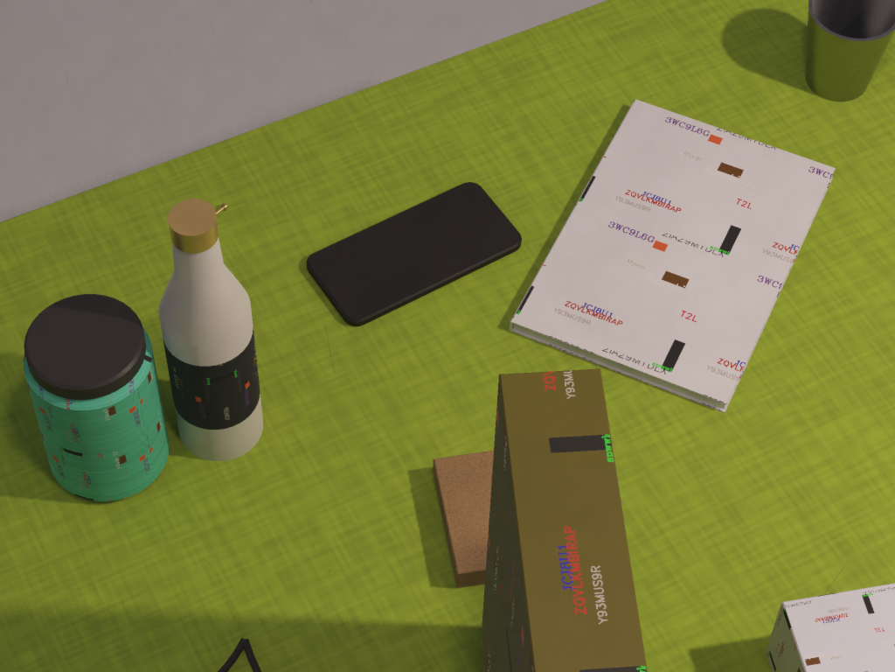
<question>Which one is deeper in the image, the book at [675, 254] or the jar at [96, 396]?</question>
<answer>book</answer>
<question>Which would the camera see as farther away: the bottle at [209, 341] or the surface at [197, 137]?</question>
<answer>surface at [197, 137]</answer>
<question>Tell me how far it is between the surface at [478, 664] and the jar at [96, 396]. Answer in metres. Digits only.</question>
<answer>0.30</answer>
<question>Does the gap between the lens and the surface at [478, 664] exceed 2 meters? Write 1 for yes and 0 for no.</question>
<answer>0</answer>
